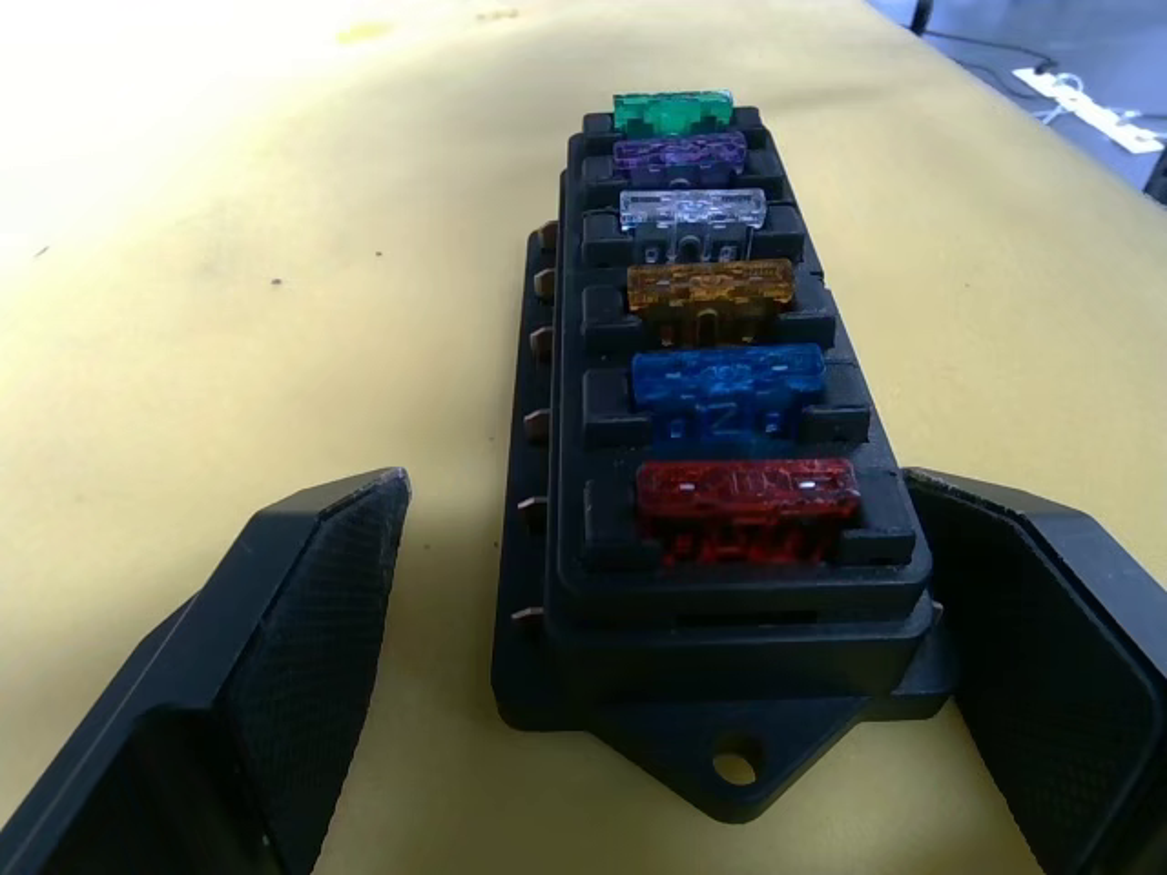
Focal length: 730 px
> Tell me how wide the red fuse near (x=712, y=511) is.
1.0 centimetres
> depth of the red fuse near (x=712, y=511)
7.2 centimetres
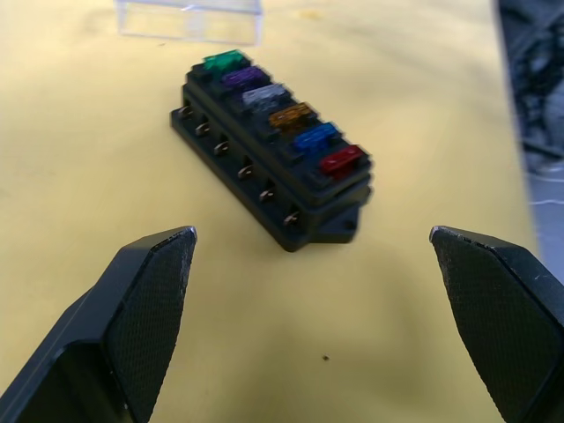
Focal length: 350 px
> Tell me how wide the black fuse box near (x=286, y=163) is.
5.2 centimetres
> depth of the red fuse near (x=337, y=165)
14.1 centimetres
